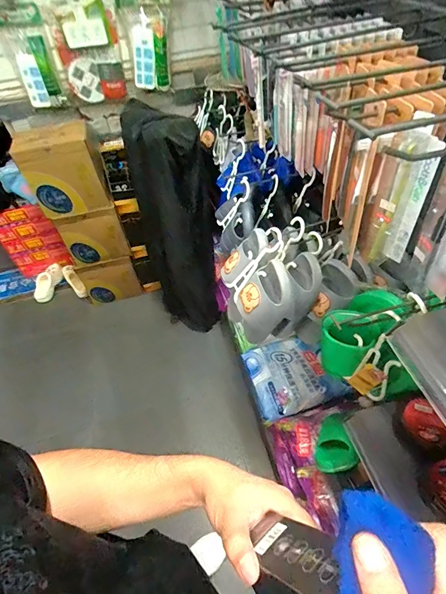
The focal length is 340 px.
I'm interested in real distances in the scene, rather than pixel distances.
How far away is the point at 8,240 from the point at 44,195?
2.315 feet

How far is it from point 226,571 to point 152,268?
1.328 meters

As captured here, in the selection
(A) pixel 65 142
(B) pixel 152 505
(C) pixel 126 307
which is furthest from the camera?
(C) pixel 126 307

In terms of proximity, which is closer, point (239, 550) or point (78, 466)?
point (239, 550)

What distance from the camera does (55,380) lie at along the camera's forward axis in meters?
2.066

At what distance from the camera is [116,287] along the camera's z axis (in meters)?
1.881

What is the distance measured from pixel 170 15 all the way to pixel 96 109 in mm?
459

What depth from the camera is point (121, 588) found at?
0.288 metres

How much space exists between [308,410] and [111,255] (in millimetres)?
1203

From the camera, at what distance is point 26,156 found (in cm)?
122.7

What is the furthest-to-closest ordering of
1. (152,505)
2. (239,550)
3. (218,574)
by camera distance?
(218,574) → (152,505) → (239,550)

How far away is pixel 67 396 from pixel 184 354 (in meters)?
0.809

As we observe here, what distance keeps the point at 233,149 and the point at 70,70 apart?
0.737 meters

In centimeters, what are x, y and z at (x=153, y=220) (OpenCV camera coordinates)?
(-32.9, -36.0, 159.4)

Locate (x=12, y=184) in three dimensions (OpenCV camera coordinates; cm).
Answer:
(-105.0, -56.2, 168.7)

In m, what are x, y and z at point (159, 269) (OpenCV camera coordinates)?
(-0.340, -0.149, 1.800)

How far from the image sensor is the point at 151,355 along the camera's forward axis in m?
2.037

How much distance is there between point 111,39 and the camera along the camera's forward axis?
4.116 ft

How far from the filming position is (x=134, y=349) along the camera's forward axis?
205.0 cm

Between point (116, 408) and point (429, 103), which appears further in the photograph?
point (116, 408)

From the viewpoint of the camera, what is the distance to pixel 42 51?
1.212m

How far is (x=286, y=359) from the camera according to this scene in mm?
1362
